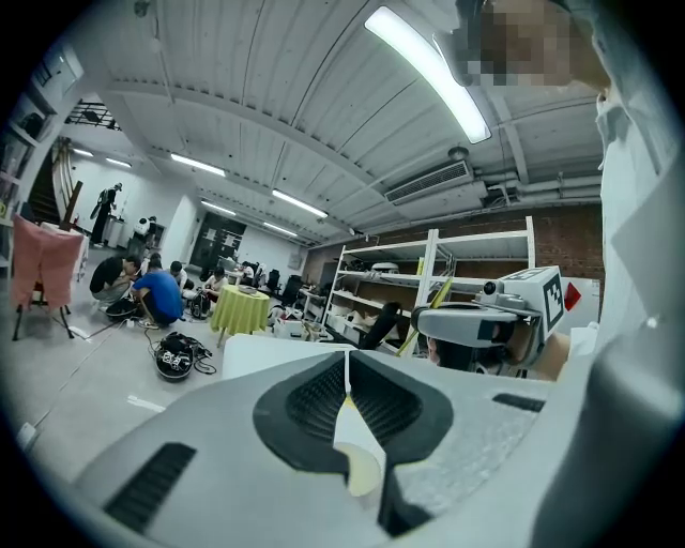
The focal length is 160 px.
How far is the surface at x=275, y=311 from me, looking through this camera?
9.8 ft

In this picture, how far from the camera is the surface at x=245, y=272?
15.6 ft

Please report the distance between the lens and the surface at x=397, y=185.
7.9 ft

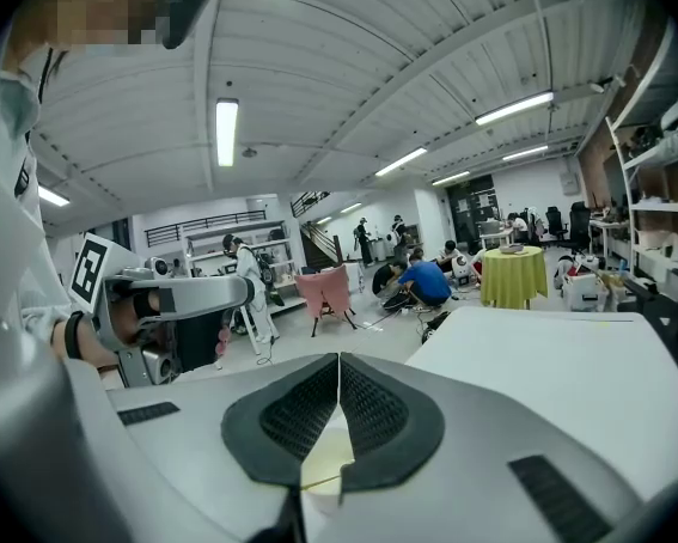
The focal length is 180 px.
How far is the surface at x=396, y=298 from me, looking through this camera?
8.8 ft

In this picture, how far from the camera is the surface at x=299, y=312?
11.5 ft

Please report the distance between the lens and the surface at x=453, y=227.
16.3 ft

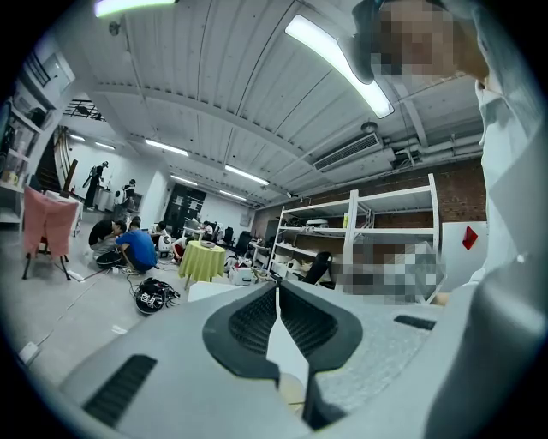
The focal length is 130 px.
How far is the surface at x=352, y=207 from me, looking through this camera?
5.4 ft

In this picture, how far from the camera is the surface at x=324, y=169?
8.2 ft

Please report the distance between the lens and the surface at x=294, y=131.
6.7 ft

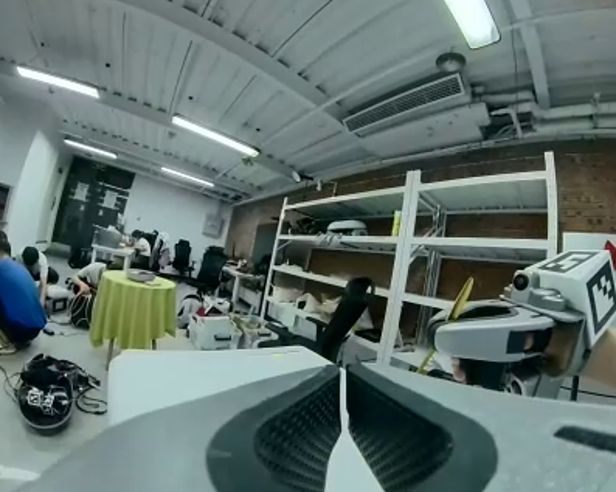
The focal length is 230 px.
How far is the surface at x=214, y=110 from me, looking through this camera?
10.1 ft

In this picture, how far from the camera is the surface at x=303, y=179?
10.7 ft

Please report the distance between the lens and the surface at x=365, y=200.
7.7 ft

